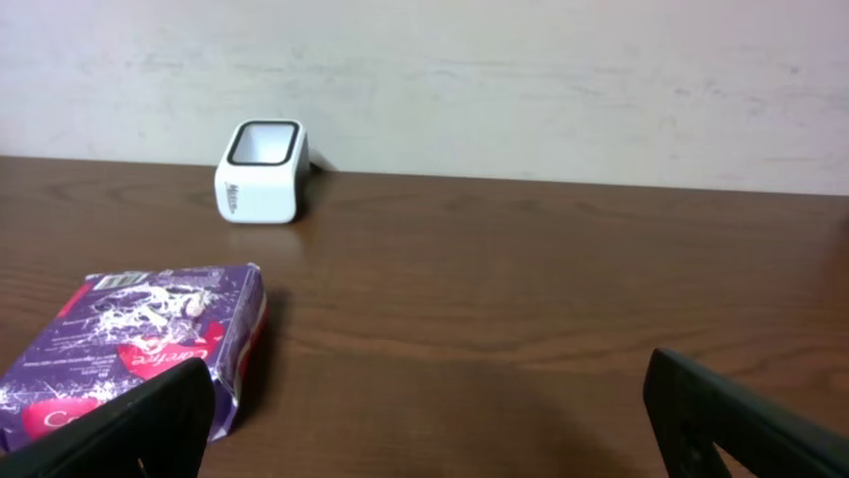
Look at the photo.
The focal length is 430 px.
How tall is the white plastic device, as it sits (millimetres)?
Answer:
about 85mm
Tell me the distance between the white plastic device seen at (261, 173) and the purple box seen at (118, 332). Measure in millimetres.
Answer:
about 242mm
